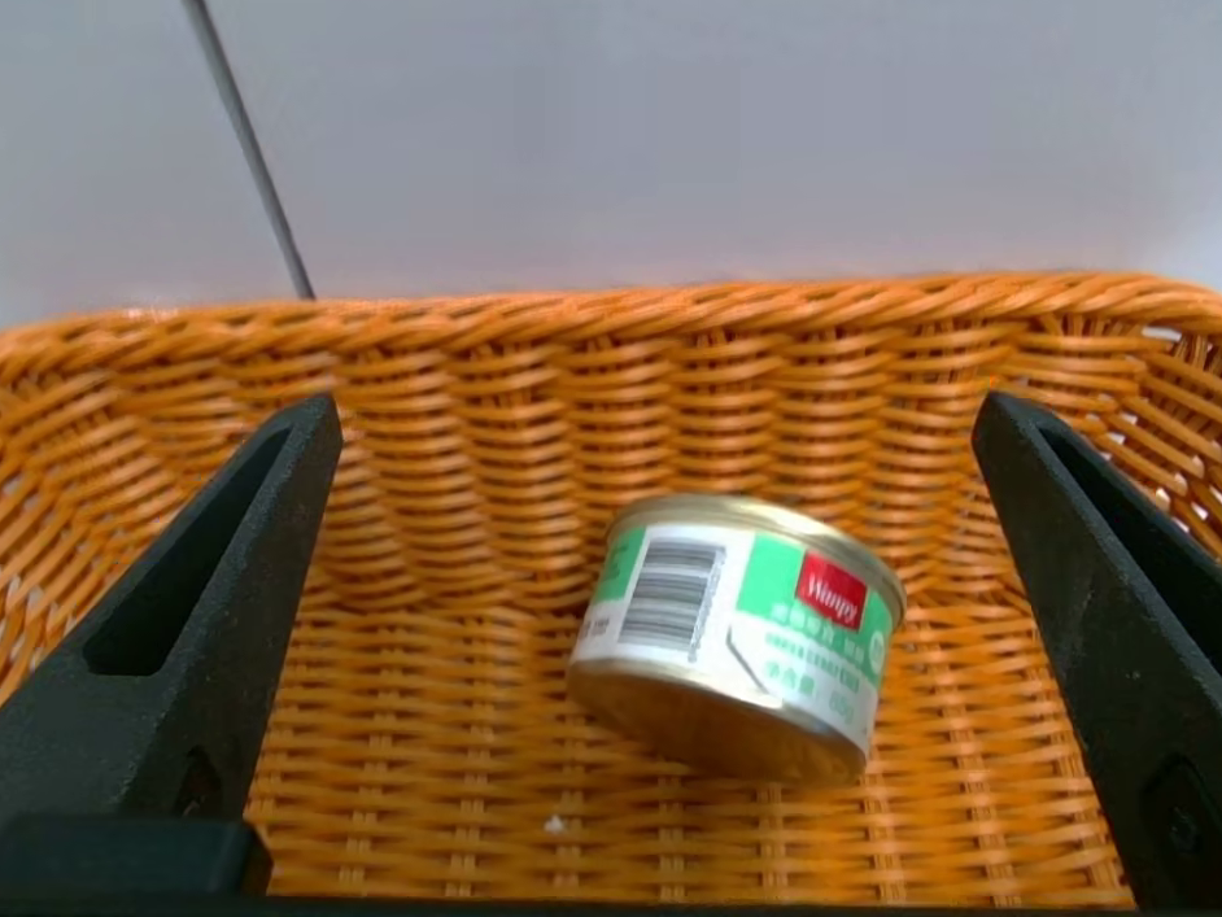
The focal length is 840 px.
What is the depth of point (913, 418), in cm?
19.4
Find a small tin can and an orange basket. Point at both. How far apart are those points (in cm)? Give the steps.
Small tin can: at (745, 614), depth ≈ 16.2 cm
Orange basket: at (542, 406), depth ≈ 19.3 cm
Difference across the image ≈ 5.8 cm
Depth difference = 19.3 − 16.2 = 3.1 cm
Total distance = √(difference across the image² + depth difference²) = √(5.8² + 3.1²) = 6.6 cm
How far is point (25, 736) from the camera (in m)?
0.066
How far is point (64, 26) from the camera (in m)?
0.143
